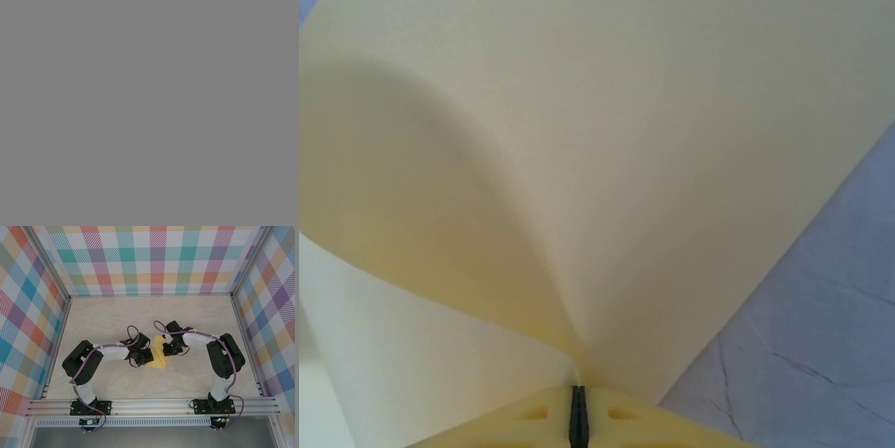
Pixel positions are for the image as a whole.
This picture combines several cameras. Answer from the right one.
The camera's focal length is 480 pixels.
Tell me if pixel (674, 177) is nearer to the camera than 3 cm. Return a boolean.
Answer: false
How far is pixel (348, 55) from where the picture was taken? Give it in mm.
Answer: ~92 mm
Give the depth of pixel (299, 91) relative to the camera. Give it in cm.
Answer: ~9.8 cm
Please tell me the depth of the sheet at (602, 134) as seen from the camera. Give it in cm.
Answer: ~8.3 cm
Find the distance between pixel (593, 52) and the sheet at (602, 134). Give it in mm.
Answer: ~13 mm
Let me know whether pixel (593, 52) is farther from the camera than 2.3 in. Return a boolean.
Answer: true
